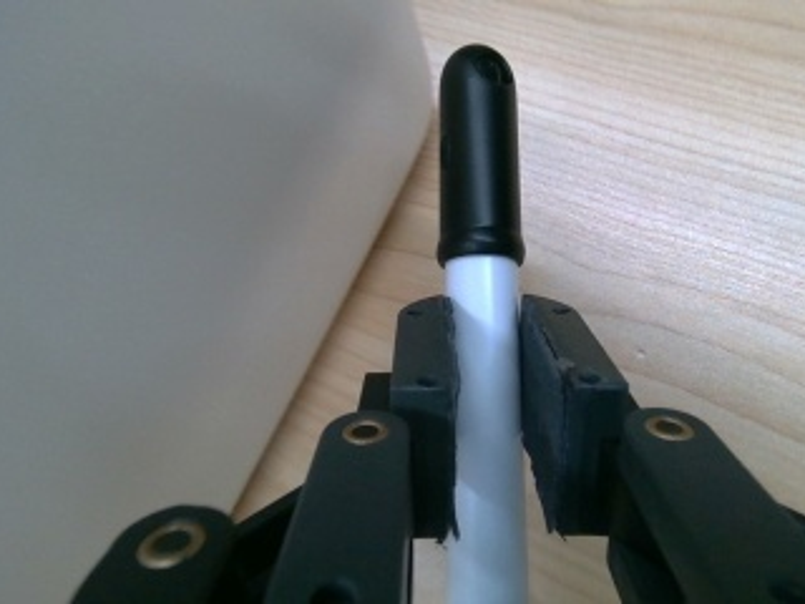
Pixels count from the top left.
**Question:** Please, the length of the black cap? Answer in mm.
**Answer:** 37

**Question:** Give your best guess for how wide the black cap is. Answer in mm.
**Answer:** 14

